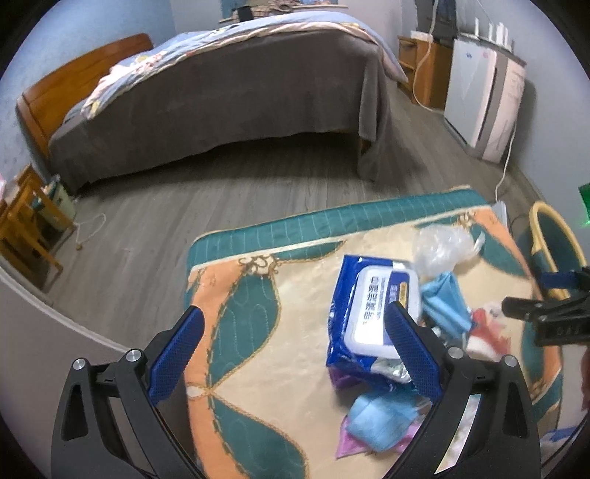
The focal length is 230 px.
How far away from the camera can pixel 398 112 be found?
1.069 m

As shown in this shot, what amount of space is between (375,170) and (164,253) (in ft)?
2.410

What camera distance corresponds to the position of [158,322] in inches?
19.41

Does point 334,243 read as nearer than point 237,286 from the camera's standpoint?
No

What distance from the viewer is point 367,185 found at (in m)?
0.700

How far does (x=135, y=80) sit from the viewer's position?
0.529 meters

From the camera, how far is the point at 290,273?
27.4 centimetres

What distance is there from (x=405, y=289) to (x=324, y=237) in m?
0.129

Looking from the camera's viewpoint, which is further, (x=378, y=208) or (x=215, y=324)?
(x=378, y=208)

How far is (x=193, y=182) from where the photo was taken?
2.654 ft

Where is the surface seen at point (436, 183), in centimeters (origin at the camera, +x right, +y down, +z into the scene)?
(50.5, -21.6, 68.5)

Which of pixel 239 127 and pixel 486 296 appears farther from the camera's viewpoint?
pixel 239 127

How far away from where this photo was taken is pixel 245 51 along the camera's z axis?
480mm

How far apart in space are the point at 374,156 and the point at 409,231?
473 millimetres

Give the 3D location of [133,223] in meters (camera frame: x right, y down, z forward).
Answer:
(-0.640, -0.081, 0.730)

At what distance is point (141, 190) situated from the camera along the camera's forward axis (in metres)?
0.848

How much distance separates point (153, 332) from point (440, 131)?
4.920 ft

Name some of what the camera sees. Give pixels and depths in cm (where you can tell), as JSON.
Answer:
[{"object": "crumpled clear plastic bag", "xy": [443, 243]}, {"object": "white appliance", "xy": [483, 100]}, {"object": "grey cover", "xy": [229, 96], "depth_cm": 59.0}, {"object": "yellow-rimmed teal bin", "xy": [553, 236]}, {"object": "blue wet-wipe pack", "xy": [372, 317], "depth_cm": 18.5}]
